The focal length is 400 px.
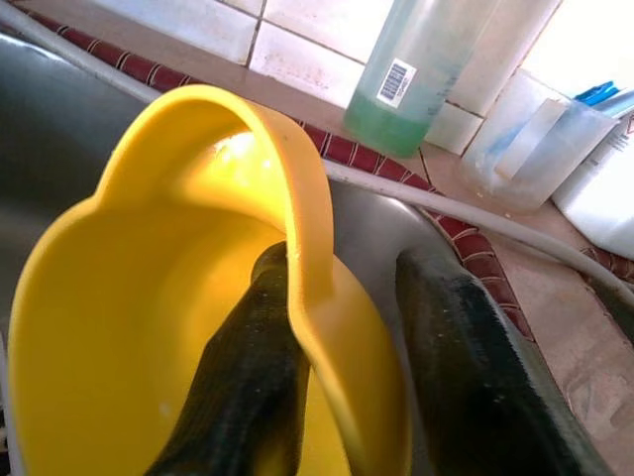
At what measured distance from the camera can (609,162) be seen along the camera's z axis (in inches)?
11.56

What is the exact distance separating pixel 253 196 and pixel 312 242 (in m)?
0.04

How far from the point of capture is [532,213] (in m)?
0.29

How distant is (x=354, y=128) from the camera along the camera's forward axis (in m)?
0.28

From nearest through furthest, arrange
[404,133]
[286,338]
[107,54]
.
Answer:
[286,338], [107,54], [404,133]

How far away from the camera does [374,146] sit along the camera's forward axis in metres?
0.27

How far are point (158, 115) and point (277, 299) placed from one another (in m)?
0.04

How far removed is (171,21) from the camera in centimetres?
29.0

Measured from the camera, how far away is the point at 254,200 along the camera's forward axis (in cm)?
9.9

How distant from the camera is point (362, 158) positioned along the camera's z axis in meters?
0.26

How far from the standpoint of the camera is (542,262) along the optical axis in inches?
9.46

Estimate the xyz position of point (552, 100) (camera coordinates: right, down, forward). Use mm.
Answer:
(148, -81, 243)

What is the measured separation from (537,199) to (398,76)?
0.14 m

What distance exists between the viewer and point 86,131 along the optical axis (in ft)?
0.78

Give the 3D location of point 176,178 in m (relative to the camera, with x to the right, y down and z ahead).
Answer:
(-0.033, -0.013, 0.096)

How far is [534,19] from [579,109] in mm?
91

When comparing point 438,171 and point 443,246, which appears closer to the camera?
point 443,246

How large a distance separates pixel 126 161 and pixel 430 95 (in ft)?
0.72

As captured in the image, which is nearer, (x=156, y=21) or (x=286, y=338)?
(x=286, y=338)

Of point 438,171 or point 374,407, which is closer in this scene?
point 374,407

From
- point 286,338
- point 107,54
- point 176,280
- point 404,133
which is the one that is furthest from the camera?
point 404,133

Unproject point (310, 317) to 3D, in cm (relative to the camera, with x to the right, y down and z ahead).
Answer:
(0.0, 1.3, 6.1)

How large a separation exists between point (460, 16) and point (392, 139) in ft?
0.27
